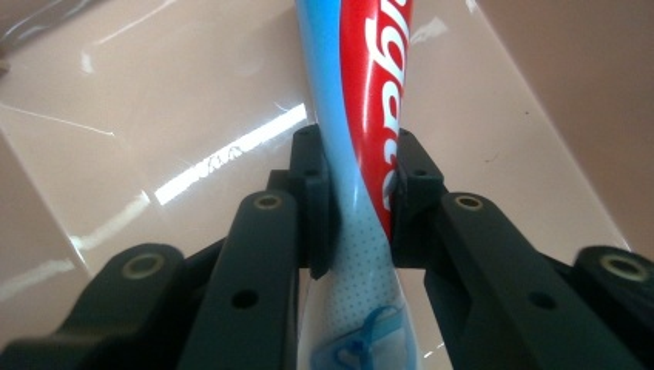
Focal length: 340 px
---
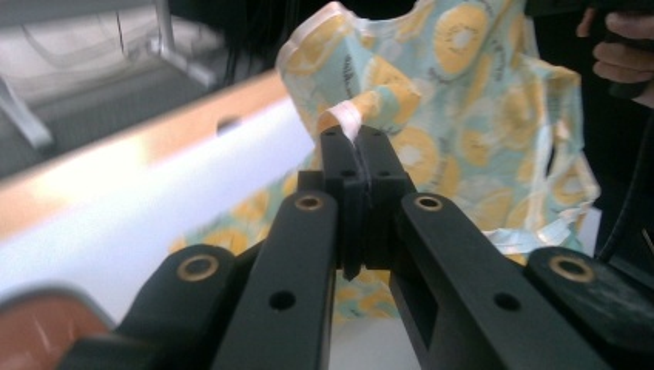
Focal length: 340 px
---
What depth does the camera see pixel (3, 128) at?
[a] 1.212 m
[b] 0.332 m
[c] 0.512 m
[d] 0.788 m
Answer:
[a] 1.212 m
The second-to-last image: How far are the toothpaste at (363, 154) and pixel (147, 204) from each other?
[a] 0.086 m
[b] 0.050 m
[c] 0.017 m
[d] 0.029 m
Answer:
[a] 0.086 m
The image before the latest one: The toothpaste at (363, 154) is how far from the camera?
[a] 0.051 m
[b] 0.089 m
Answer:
[b] 0.089 m
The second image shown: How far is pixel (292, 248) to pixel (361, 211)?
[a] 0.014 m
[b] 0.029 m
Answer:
[b] 0.029 m
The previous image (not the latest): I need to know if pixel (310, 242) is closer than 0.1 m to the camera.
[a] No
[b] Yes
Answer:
[b] Yes
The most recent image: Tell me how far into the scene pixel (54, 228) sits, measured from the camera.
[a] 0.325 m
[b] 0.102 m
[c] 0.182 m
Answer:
[a] 0.325 m
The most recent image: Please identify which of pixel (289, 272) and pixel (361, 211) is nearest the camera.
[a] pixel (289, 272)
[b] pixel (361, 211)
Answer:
[a] pixel (289, 272)
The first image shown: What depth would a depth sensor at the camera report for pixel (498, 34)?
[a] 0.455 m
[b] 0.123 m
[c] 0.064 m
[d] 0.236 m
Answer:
[b] 0.123 m
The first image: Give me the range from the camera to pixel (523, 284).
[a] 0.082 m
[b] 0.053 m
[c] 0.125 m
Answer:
[b] 0.053 m
